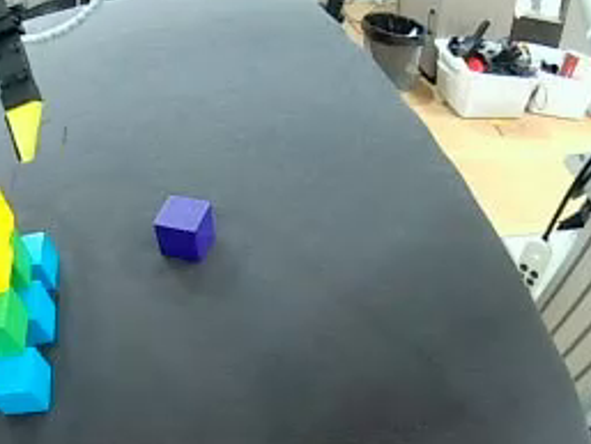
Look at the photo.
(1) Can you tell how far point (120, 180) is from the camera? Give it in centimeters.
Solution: 38.5
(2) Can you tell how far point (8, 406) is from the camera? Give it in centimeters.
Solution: 22.5
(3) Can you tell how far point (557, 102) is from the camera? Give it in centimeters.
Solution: 198.3
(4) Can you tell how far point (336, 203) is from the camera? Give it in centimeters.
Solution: 37.6
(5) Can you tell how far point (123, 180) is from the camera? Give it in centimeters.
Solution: 38.5
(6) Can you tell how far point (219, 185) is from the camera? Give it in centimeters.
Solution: 38.3
